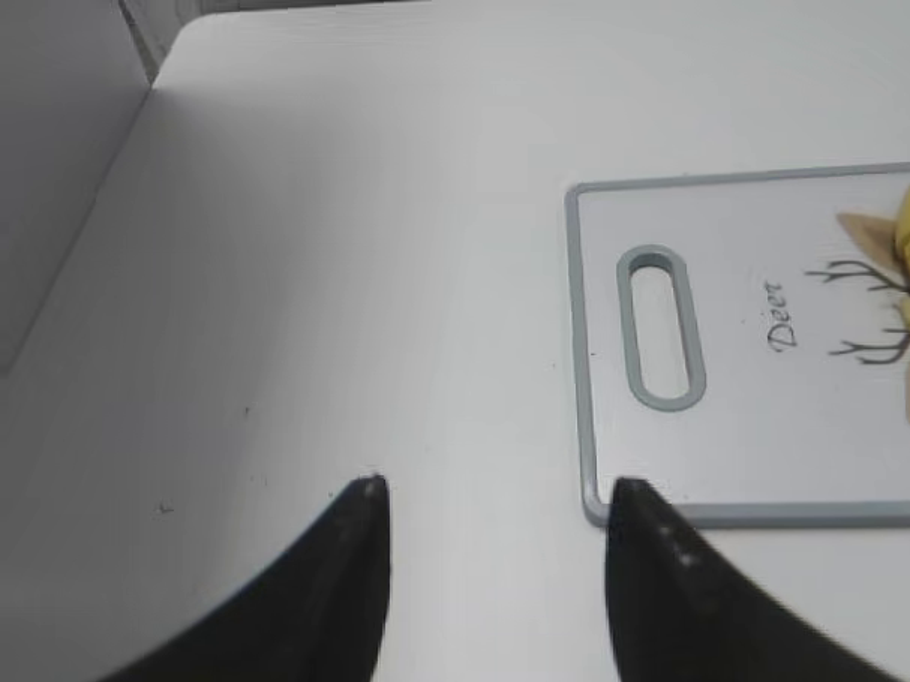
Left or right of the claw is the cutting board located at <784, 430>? Going by the photo, right.
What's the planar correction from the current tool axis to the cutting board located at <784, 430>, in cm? It's 14.4 centimetres to the right and 9.8 centimetres down in the gripper's frame.
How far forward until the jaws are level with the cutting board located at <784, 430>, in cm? About 22.3 centimetres along the axis.
